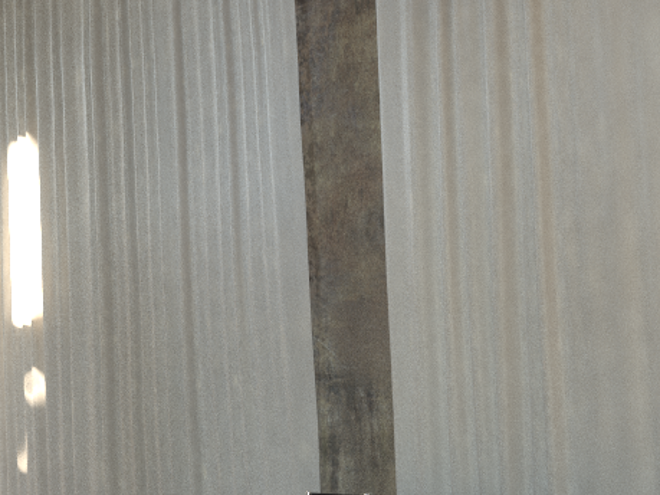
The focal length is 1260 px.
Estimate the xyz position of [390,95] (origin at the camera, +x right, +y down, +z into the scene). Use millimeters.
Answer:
(452, -1138, 9594)

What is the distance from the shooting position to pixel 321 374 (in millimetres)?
10283

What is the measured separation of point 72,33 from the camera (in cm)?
1301

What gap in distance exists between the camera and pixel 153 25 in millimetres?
11895

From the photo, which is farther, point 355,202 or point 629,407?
point 355,202

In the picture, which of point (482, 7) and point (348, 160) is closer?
point (482, 7)

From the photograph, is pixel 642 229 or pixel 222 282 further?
pixel 222 282

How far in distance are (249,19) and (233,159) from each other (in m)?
1.20

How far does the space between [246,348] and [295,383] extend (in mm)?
690

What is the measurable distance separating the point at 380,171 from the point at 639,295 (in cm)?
263

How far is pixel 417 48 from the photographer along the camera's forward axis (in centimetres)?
942

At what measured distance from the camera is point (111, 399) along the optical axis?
1220 cm

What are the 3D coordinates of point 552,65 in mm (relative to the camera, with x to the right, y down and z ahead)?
(1482, -1207, 8530)

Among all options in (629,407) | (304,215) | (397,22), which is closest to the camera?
(629,407)

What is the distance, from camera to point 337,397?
1014cm

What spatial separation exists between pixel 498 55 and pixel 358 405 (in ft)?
9.69

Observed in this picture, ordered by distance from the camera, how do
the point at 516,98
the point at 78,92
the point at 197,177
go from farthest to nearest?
the point at 78,92 → the point at 197,177 → the point at 516,98

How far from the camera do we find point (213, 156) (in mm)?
11213

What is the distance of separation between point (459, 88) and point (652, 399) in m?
2.62

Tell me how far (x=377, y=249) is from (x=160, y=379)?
289 cm

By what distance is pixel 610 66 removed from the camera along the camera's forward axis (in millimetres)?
8152

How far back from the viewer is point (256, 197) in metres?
10.7

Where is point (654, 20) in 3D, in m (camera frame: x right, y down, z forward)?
(2.01, -1.40, 7.94)
